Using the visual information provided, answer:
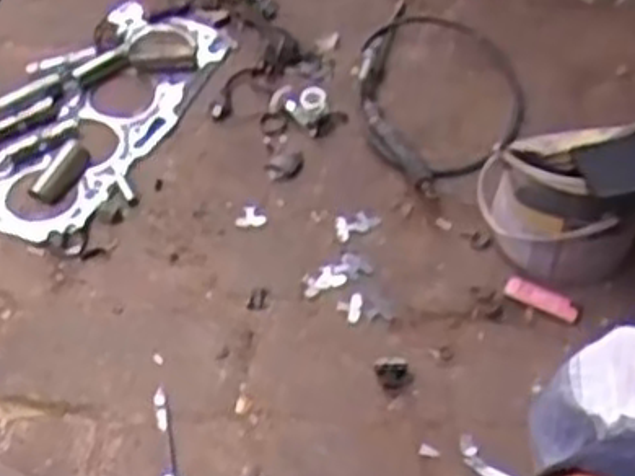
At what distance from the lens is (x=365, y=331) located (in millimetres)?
938

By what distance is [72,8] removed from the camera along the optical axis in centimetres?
115.2

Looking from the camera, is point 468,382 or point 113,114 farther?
point 113,114

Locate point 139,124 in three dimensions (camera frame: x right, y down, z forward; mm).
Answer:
(-178, -114, 1037)

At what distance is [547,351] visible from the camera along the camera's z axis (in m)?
0.928

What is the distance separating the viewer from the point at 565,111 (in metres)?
1.080

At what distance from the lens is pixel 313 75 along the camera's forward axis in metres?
1.061

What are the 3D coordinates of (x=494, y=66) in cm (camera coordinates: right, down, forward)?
(18.9, -18.4, 106.3)

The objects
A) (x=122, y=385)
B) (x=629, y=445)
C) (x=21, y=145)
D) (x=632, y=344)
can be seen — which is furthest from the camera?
(x=21, y=145)

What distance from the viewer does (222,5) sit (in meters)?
1.070

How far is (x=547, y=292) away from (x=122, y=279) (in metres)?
0.401

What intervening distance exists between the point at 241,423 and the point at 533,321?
29.0 centimetres

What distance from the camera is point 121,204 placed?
1004 mm

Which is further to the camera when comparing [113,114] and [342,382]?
[113,114]

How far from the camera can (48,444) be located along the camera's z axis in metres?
0.885

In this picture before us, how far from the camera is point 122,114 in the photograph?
1041mm

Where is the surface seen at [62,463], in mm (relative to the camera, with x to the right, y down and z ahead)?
(-213, 190, 877)

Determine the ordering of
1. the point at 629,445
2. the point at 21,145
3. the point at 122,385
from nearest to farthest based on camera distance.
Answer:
the point at 629,445
the point at 122,385
the point at 21,145

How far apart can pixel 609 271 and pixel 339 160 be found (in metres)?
0.287

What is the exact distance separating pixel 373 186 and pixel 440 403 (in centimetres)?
22.7

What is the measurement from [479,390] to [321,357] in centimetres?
14.7

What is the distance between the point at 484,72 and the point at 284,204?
26.2 cm
